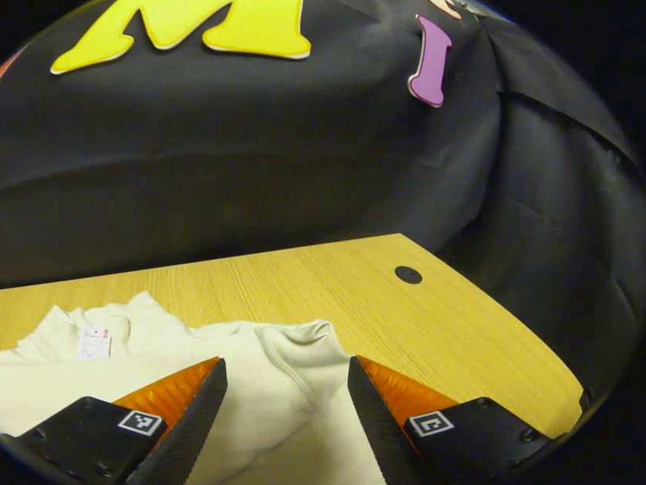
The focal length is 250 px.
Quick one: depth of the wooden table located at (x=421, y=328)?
0.291 m
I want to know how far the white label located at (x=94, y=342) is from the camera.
0.145 m
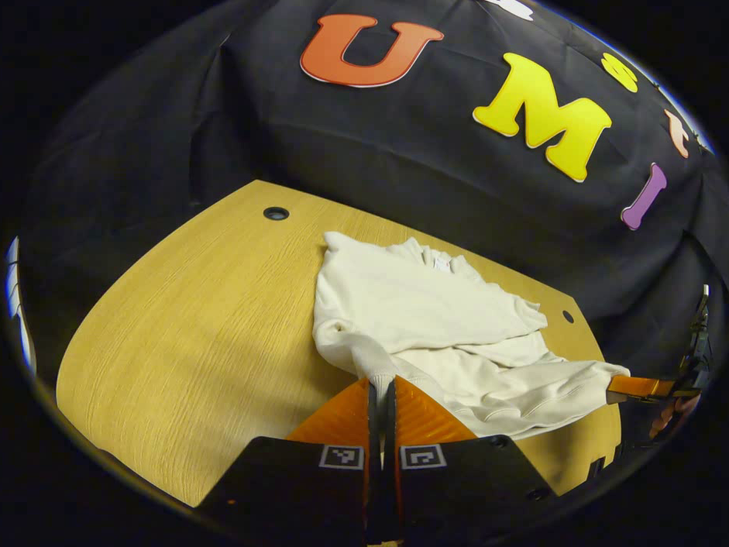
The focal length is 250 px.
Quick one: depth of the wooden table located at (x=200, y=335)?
0.229 m
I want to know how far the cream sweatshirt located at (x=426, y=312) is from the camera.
0.336 m
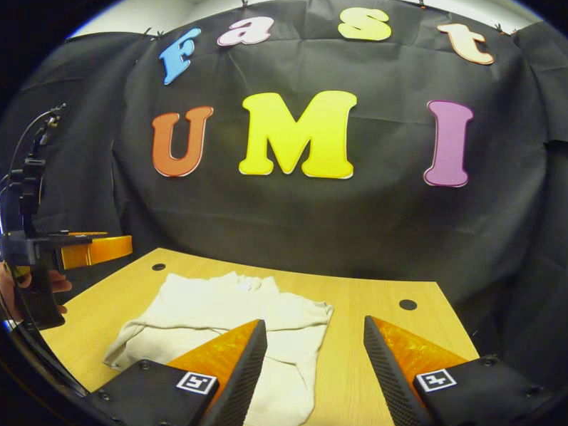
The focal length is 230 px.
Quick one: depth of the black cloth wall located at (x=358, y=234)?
0.678 m
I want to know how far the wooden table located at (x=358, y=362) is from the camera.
0.352 m
